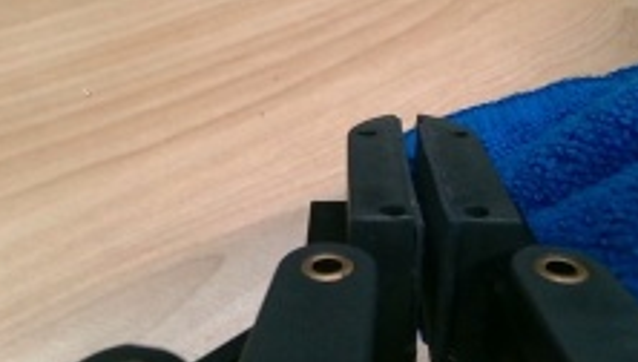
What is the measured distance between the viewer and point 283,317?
6.4 centimetres

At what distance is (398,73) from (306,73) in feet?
0.118

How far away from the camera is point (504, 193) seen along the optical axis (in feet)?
0.273

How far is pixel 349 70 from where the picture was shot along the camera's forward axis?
239 mm

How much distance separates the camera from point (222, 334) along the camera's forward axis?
0.597 feet

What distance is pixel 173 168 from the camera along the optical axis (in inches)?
8.32

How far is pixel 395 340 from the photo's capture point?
84 mm

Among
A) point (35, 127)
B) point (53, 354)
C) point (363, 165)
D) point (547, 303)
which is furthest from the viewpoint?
point (35, 127)

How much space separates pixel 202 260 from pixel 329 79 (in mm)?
85

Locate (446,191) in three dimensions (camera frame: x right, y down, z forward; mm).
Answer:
(17, 1, 84)

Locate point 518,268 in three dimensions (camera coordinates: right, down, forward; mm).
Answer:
(23, 10, 71)

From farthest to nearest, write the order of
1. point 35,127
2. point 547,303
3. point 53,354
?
point 35,127, point 53,354, point 547,303

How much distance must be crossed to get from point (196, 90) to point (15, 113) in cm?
6.2

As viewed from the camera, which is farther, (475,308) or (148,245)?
(148,245)

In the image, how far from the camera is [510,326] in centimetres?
7.2

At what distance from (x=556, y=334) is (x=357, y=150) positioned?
4.5cm

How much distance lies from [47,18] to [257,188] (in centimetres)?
11.4

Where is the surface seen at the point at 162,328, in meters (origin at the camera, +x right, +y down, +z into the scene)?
(-0.044, 0.042, 0.182)

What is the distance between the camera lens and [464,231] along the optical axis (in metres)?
0.077

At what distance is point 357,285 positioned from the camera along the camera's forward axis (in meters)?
0.069

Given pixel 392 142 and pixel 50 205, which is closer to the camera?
pixel 392 142

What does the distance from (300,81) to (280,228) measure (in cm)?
6.3

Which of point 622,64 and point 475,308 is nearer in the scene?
point 475,308
